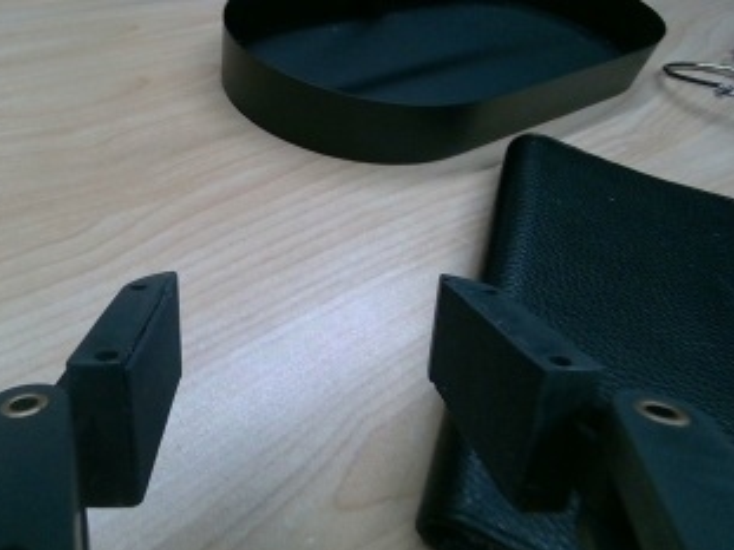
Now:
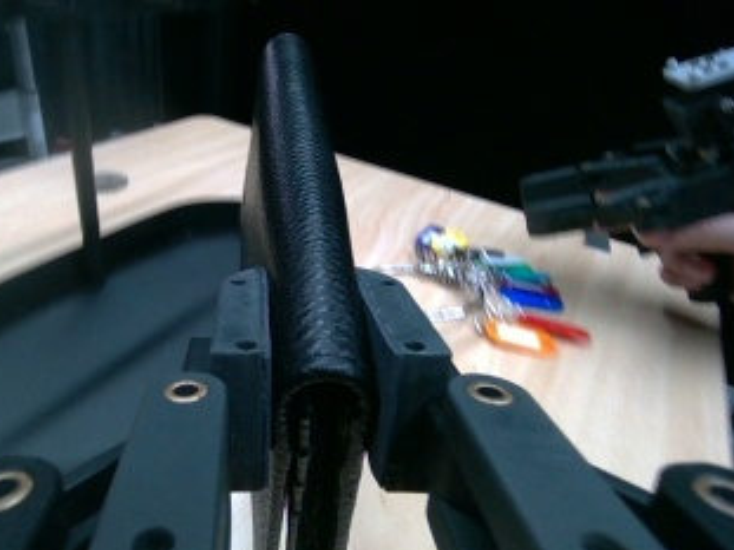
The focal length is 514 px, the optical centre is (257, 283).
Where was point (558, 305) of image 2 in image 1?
out of view
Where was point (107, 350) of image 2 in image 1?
[392, 64]
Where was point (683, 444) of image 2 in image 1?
out of view
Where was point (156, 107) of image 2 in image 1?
out of view
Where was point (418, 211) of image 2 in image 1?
out of view
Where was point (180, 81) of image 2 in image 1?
out of view
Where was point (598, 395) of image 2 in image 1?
out of view
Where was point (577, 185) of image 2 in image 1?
out of view
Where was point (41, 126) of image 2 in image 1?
out of view
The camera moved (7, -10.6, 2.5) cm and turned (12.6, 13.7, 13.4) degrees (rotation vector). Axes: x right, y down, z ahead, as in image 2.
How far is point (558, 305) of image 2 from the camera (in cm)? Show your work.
In image 1: out of view, so can't triangulate
Estimated depth ≈ 38.2 cm
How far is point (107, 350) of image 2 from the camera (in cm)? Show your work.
In image 1: (392, 64)
Lens distortion: small
With the camera's turn undone = (392, 64) rotated by (-12.6, -13.7, -13.4) degrees = (225, 182)
Shift in y = 182 - 350 = -168 px
Pixels from centre = 182 - 283 = -101 px
Depth = (focal length × move down - pixels from centre × move ahead) / shift = (514 × (-10.6) - (-101) × 2.5) / (-168) = (-5448.4 - (-252.5)) / (-168) = -5195.9 / (-168) = 30.9 cm
